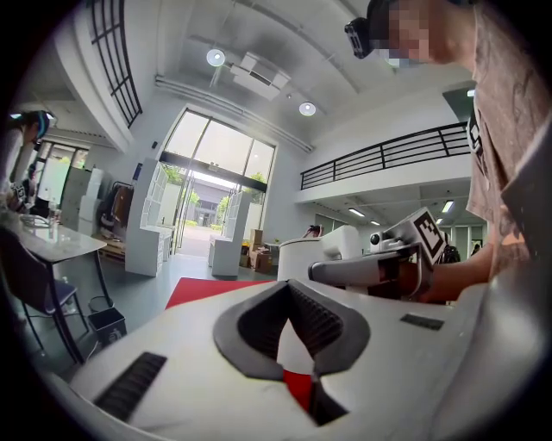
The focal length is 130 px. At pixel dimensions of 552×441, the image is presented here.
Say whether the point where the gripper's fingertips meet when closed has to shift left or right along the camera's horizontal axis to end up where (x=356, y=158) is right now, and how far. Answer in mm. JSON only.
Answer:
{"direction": "right", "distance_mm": 2025}

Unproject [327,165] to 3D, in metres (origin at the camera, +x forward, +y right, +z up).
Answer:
(3.939, 1.492, 1.737)

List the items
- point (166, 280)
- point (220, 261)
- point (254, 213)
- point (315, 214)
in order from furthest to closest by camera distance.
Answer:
point (315, 214)
point (254, 213)
point (220, 261)
point (166, 280)

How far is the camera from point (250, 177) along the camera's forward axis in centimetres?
398.1

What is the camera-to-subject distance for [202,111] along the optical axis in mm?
2877

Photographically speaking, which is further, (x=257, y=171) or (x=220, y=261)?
(x=257, y=171)

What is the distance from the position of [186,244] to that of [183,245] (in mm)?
99

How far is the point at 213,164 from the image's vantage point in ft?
10.997

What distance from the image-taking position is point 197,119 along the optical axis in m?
2.955

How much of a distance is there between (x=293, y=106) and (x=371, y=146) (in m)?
2.880

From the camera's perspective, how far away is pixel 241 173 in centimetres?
383.4

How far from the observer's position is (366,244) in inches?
234.16

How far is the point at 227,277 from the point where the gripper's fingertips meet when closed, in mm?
2684

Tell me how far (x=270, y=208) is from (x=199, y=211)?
2.111 metres

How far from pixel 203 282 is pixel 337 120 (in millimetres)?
5429

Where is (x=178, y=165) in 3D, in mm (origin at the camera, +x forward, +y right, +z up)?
(2807, -2732, 1424)

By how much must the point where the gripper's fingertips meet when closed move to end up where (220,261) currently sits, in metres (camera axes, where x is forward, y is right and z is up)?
(2.325, -1.247, -0.812)

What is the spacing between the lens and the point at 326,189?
360.1 cm

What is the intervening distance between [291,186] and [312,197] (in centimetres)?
96.1

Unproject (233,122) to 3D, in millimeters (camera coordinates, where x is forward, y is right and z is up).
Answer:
(3391, -1504, 3020)

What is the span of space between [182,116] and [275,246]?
4.792m

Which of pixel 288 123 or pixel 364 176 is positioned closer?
pixel 364 176

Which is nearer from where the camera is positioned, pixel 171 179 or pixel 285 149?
pixel 171 179

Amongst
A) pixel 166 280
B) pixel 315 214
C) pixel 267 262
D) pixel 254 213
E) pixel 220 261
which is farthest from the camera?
pixel 315 214

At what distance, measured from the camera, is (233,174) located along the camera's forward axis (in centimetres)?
366.1

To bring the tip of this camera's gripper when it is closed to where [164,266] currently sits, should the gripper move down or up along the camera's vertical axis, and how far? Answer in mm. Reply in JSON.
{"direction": "down", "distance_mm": 850}

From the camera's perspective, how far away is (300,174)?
4.781 metres
